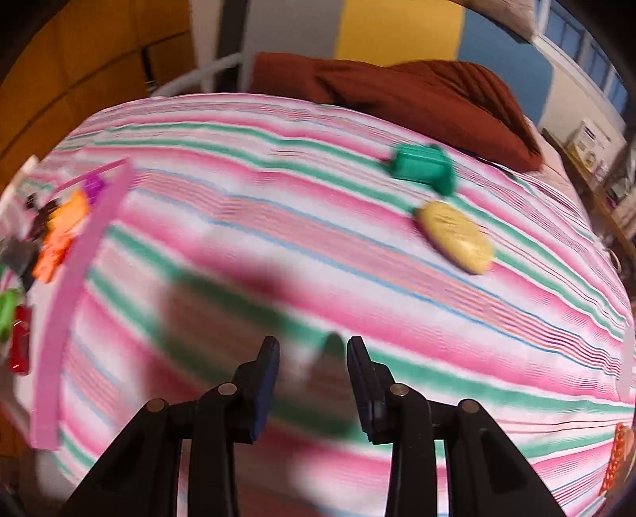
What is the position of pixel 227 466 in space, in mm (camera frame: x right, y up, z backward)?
(-22, -48, -46)

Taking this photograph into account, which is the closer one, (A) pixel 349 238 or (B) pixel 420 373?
(B) pixel 420 373

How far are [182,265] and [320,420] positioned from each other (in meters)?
0.141

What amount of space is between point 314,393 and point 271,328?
4.6 centimetres

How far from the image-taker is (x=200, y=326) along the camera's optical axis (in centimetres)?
14.0

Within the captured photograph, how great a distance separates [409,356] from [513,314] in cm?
11.9

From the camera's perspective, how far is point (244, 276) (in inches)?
6.20

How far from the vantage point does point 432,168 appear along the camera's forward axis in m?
0.197

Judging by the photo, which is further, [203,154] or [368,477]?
[203,154]

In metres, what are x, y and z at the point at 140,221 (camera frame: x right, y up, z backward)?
(-0.157, 0.051, -0.177)

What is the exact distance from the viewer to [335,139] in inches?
9.52

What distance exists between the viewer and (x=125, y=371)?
0.121 meters

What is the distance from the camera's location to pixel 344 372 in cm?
13.3

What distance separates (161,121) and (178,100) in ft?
0.333

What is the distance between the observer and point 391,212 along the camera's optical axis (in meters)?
0.195

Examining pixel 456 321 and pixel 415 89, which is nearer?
pixel 456 321

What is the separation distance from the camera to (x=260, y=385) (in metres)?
0.081
